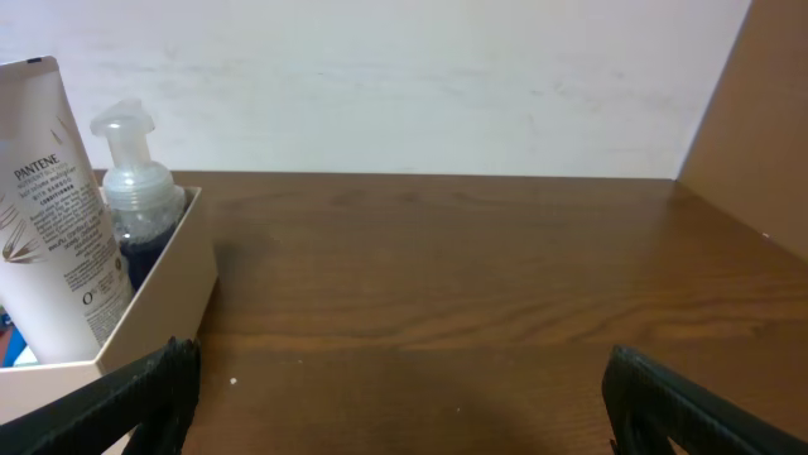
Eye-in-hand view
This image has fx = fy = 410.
Measure how far the soap box located at (164, 314) is from the gripper's fingertips. Tell me briefly.
Roughly 8.9 in.
